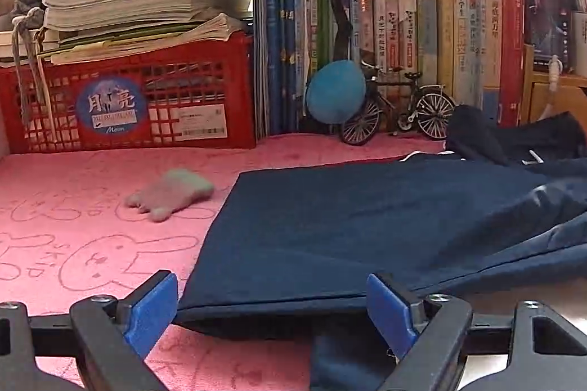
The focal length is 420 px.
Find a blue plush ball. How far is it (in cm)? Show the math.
Location: (337, 86)
Edges: (335, 61), (335, 124)
Size in the image = 124 - 61 = 63 px
Real size ≈ 7.2 cm
Distance from the camera = focal length · real size / size in the image = 420 · 7.2 / 63 = 48.0 cm
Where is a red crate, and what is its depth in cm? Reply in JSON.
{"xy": [168, 97], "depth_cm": 48.5}
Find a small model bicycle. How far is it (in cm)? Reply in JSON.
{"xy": [428, 109], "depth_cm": 49.9}
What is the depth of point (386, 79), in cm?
50.9
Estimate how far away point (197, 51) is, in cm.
46.0
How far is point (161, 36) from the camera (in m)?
0.382
